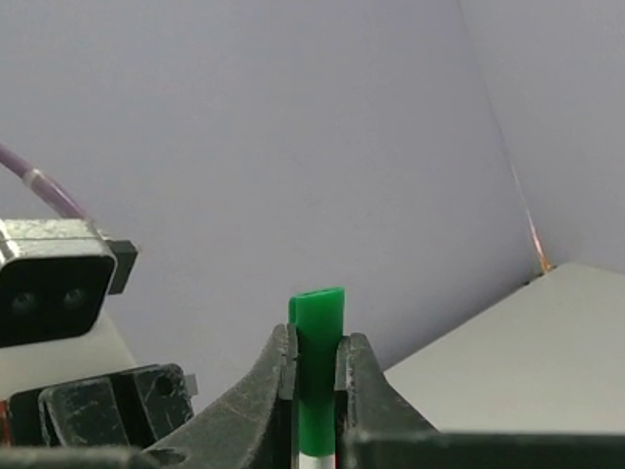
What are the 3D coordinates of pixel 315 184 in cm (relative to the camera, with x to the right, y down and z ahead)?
(0.5, -6.6, 83.4)

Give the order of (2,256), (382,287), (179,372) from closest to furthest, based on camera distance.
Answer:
1. (2,256)
2. (179,372)
3. (382,287)

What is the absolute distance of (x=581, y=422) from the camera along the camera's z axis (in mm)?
598

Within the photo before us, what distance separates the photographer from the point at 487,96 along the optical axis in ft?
2.99

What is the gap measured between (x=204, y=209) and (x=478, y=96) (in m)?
0.43

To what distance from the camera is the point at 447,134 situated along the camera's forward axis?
0.90 meters

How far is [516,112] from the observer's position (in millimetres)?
879

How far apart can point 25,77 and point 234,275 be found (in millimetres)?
327

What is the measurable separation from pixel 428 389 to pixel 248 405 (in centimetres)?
70.2

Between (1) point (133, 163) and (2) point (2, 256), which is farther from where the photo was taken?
(1) point (133, 163)

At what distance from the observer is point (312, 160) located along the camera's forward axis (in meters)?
0.83

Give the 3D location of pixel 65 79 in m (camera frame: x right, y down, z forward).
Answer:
(-0.276, -0.173, 0.715)

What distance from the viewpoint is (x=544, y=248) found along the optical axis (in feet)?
3.19

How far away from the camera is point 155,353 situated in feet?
2.59

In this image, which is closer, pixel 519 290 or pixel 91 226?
pixel 91 226

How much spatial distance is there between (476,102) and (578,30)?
210 millimetres

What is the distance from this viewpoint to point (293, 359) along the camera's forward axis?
12.3 centimetres

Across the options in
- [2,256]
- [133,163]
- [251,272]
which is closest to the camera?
[2,256]

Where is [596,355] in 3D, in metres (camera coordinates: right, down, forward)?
(0.331, 0.141, 0.691)

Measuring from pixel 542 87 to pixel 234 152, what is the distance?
41.4 centimetres

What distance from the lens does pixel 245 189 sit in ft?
2.63

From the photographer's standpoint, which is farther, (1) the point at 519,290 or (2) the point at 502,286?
(2) the point at 502,286

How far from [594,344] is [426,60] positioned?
44.3cm
